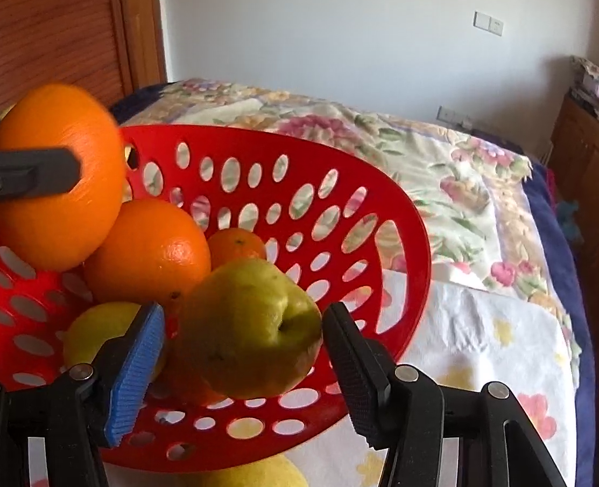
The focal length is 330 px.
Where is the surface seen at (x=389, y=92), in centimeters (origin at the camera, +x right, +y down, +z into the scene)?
(53.6, -83.1, 169.7)

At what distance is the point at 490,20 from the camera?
1.21 metres

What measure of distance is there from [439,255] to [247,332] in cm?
63.5

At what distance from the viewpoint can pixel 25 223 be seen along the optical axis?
0.331 ft

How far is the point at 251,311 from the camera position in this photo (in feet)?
0.35

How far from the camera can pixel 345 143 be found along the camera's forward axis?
936mm

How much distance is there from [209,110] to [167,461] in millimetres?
1052

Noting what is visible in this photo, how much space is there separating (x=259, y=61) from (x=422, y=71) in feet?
3.13

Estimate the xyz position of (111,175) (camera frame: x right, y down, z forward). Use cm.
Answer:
(-8.5, -3.0, 13.1)

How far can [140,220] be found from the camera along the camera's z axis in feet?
0.55

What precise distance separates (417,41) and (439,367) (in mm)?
1757

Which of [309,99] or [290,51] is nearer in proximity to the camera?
[309,99]

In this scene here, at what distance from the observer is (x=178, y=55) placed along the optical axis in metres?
1.82

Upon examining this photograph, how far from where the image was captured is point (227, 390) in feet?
0.37

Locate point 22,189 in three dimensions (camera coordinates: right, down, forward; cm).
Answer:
(-9.7, -1.8, 8.6)

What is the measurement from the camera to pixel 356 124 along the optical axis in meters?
1.01

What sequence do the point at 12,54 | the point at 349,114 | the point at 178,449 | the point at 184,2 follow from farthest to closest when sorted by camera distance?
1. the point at 184,2
2. the point at 349,114
3. the point at 12,54
4. the point at 178,449

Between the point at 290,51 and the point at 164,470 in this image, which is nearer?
the point at 164,470

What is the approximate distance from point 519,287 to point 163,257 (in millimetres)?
723

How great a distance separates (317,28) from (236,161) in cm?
169.7

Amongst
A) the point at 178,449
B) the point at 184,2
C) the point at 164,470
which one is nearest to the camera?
the point at 164,470

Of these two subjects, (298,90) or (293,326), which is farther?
(298,90)

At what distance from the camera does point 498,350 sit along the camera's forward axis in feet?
0.73
